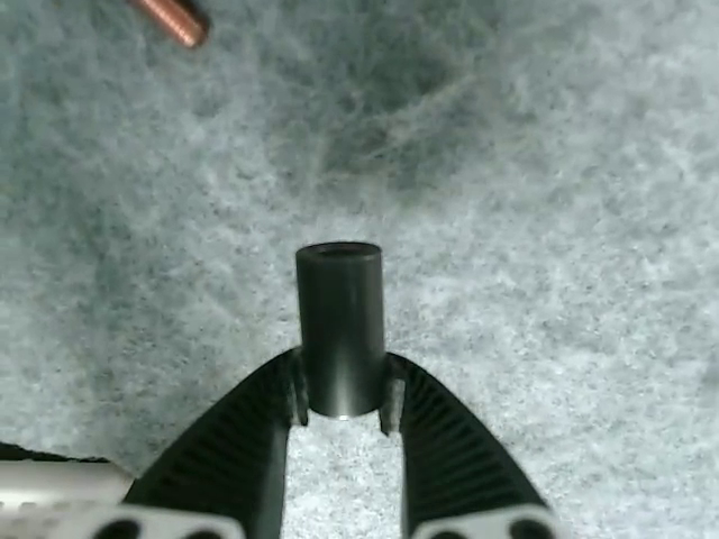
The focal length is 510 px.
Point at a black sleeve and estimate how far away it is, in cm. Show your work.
Position in the image: (340, 323)
Opposite edges: (337, 241), (347, 416)
Span in pixels = √((347 - 337)² + (416 - 241)²) = 175 px
Actual span ≈ 4.0 cm
Depth = focal length · actual span / span in pixels = 510 · 4.0 / 175 = 11.7 cm
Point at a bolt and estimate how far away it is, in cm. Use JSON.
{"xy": [174, 19], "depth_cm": 13.1}
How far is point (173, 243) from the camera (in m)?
0.155
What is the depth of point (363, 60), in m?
0.141
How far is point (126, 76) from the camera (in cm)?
14.0
